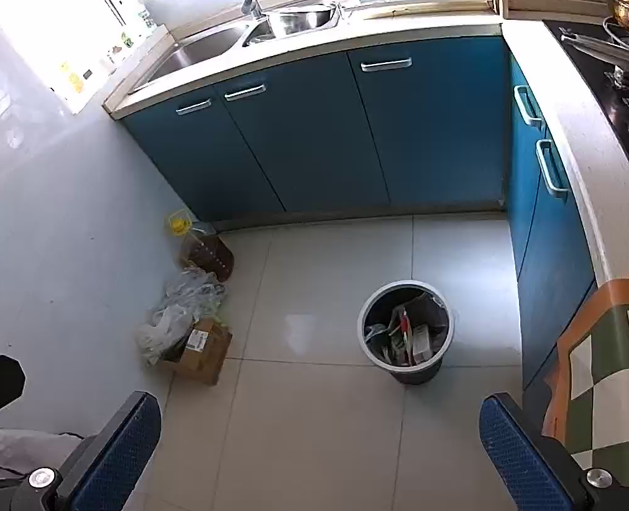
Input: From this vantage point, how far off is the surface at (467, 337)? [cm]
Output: about 109.0 cm
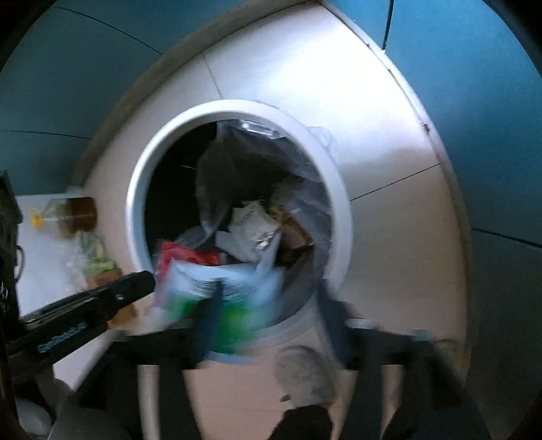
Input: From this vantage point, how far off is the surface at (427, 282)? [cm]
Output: about 28.0 cm
